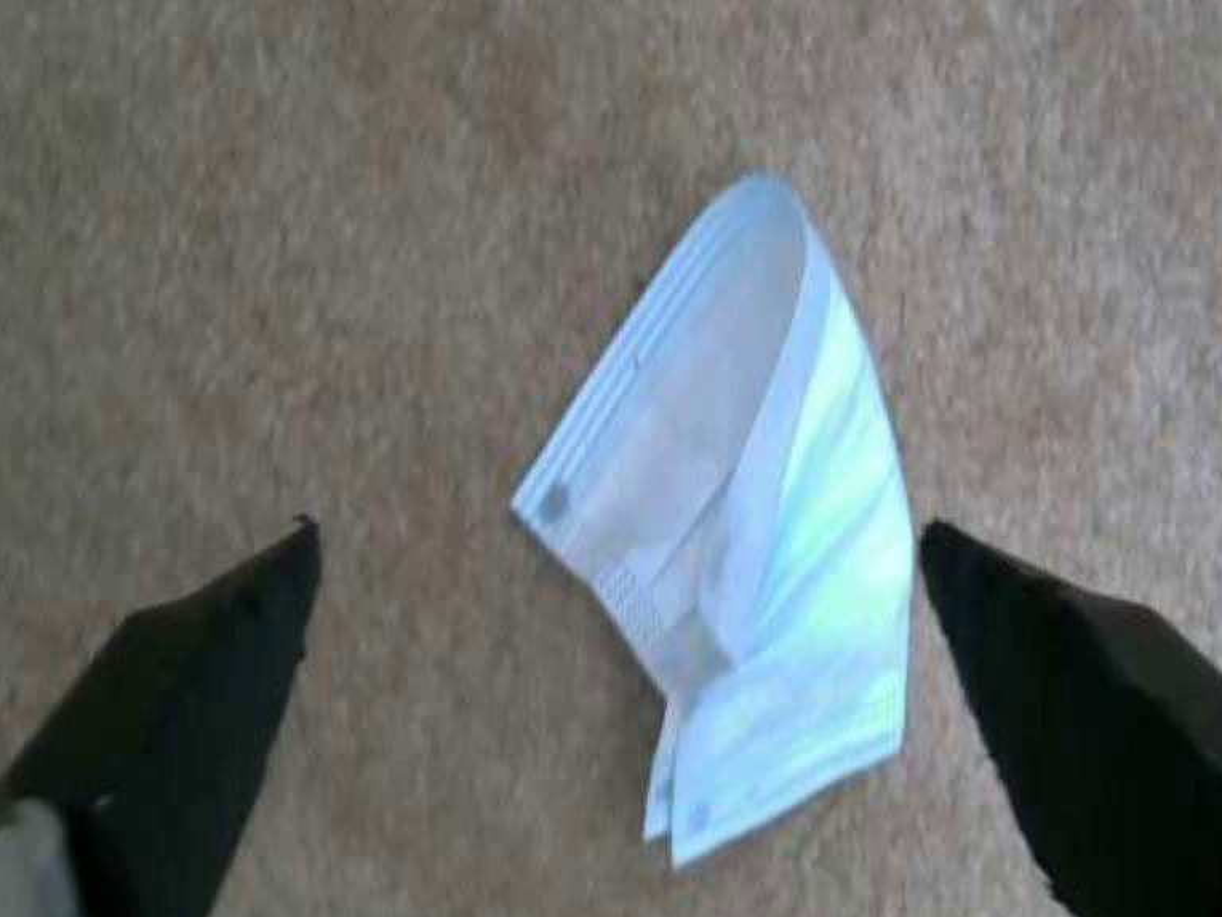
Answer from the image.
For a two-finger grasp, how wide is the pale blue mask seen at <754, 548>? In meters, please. A grasp on the pale blue mask seen at <754, 548> requires a jaw opening of about 0.090 m.
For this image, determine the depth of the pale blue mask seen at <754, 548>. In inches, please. In this image, the depth of the pale blue mask seen at <754, 548> is roughly 7.6 in.
